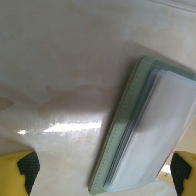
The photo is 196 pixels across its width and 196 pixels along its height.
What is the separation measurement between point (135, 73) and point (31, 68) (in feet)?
0.18

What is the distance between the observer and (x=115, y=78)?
0.10m

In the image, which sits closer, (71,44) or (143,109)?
(71,44)

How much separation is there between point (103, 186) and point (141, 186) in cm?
4.6

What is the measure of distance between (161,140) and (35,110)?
9.2 centimetres

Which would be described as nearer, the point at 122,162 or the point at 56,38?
the point at 56,38

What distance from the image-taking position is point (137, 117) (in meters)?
0.10

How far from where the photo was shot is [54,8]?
0.235ft

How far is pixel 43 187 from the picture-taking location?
10.3 cm

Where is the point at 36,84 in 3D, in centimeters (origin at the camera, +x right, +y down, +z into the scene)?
(-3.0, -0.7, 8.0)

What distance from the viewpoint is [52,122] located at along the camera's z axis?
0.296 ft

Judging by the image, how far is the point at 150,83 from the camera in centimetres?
9.6

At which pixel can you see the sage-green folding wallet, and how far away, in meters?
[122,122], 0.103 meters

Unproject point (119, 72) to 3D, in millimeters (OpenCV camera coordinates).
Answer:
(13, -15, 97)

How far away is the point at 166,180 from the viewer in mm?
155

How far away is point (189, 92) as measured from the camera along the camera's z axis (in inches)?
4.40

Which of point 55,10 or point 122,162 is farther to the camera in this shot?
point 122,162

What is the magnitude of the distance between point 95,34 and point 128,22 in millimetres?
21
